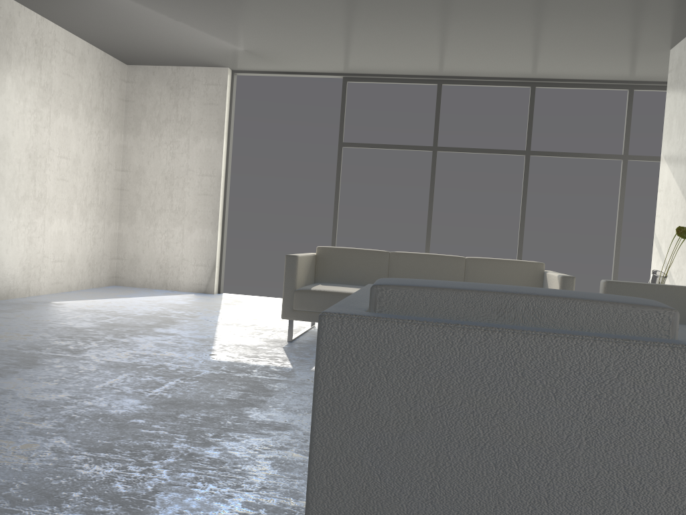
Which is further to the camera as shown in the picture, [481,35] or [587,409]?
[481,35]

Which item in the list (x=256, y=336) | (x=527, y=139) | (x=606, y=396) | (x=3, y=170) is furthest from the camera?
(x=527, y=139)

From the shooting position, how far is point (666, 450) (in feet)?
3.38

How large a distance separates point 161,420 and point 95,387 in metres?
0.55

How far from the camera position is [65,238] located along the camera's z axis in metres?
5.84

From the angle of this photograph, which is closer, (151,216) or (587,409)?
(587,409)

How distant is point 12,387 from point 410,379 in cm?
213

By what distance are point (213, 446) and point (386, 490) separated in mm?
1064

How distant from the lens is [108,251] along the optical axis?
661cm

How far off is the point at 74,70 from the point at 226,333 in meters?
3.36

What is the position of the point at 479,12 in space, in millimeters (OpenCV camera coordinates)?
(1030, -1851, 4490)

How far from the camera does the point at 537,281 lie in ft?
14.2

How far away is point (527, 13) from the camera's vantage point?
4.44 meters

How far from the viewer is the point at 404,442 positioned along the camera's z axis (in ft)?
3.61

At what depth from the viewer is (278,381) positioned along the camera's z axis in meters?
2.94

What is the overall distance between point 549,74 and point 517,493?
5.63m

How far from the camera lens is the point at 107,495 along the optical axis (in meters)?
1.60

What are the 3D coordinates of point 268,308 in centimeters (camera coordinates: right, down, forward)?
(-71, 49, 570)

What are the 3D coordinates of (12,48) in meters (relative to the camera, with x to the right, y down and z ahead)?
(-2.75, -1.74, 4.94)

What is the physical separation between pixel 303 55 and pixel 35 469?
4.93 meters

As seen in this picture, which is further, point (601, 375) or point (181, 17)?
point (181, 17)

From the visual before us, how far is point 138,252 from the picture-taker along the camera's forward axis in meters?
6.73

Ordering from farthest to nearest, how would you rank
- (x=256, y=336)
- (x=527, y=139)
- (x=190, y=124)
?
(x=190, y=124)
(x=527, y=139)
(x=256, y=336)
